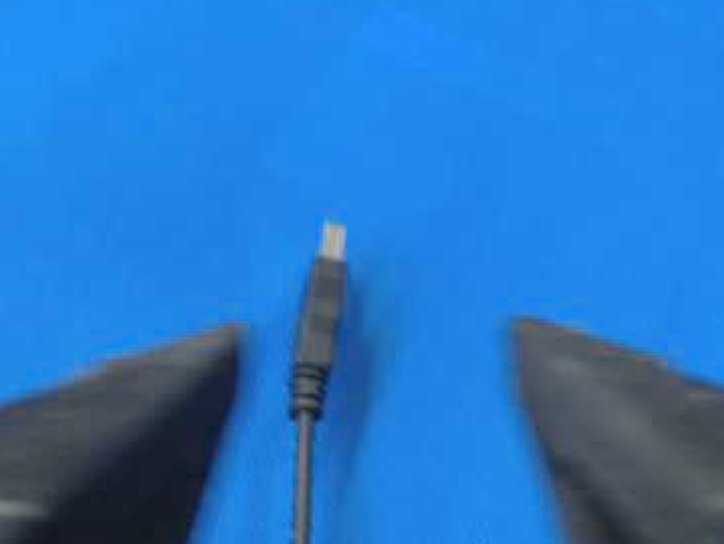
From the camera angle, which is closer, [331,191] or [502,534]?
[502,534]

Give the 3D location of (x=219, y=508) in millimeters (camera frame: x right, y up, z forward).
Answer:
(-27, -45, 247)

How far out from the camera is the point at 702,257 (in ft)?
0.987

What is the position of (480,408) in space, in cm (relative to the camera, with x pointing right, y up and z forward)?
(2.4, -2.8, 26.8)

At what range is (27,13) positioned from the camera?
0.323 m

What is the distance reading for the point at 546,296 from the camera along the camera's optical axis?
0.946 ft

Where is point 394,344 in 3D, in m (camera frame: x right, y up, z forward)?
(0.007, -0.015, 0.275)

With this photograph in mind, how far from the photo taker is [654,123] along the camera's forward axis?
327mm

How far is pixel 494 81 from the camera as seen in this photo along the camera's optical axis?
32.9 cm

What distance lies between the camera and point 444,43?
0.336m

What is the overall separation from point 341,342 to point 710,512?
7.05 inches

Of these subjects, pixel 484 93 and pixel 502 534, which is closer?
pixel 502 534

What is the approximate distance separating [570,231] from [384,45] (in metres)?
0.072

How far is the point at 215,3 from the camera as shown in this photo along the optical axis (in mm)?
334

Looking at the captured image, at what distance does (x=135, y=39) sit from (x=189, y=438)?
0.204 meters

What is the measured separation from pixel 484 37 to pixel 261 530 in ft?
0.503

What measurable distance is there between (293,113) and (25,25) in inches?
2.74

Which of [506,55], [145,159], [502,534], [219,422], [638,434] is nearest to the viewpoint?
[638,434]

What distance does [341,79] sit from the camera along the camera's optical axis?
323 millimetres

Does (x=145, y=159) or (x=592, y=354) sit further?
(x=145, y=159)

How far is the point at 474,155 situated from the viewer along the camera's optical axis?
0.312 meters

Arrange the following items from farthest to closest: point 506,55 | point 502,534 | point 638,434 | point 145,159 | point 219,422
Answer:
point 506,55 → point 145,159 → point 502,534 → point 219,422 → point 638,434

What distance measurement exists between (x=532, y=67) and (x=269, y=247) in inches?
3.64
